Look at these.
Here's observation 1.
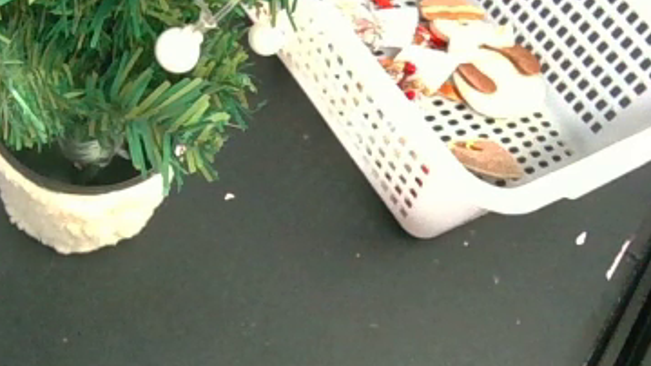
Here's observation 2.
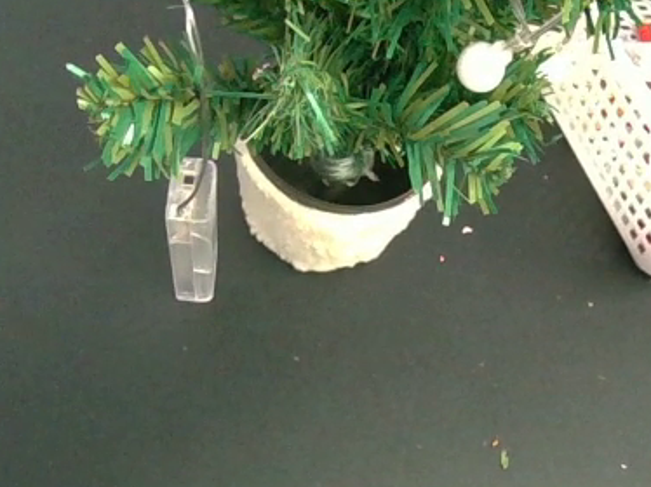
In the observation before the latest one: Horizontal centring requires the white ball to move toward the right.
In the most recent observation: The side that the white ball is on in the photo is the right.
